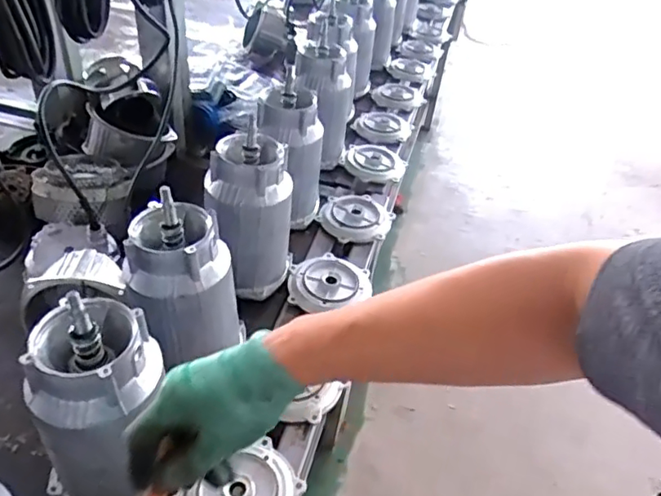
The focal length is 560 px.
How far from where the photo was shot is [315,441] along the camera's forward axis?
26.98 inches

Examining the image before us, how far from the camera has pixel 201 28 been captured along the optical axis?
1581 mm

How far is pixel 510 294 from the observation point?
402 mm

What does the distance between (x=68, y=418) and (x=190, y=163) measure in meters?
0.684

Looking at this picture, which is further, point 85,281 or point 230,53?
point 230,53

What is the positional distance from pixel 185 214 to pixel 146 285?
95 millimetres

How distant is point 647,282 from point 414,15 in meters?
1.788

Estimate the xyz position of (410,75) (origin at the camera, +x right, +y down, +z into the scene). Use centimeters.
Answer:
(21.6, -46.4, 150.6)

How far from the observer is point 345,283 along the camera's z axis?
0.858 meters

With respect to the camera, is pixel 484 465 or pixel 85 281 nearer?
pixel 85 281

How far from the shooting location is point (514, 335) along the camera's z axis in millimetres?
409

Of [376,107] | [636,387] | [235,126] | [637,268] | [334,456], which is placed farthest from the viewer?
[334,456]

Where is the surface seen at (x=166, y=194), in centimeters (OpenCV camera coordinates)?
(-17.4, -5.7, 59.3)

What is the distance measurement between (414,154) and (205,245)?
92.88 inches

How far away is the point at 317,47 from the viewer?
40.96 inches

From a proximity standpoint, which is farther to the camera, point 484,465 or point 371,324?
point 484,465

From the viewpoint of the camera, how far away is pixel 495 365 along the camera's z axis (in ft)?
1.374

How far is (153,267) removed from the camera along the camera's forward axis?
602 mm

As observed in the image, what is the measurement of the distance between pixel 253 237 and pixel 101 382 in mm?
346

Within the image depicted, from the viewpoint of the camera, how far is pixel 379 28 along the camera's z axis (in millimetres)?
1385

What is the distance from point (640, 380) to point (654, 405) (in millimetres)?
16

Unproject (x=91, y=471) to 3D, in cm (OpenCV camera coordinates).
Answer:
(-22.2, 20.9, 52.2)

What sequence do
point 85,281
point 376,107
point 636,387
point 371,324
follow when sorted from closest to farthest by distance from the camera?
1. point 636,387
2. point 371,324
3. point 85,281
4. point 376,107
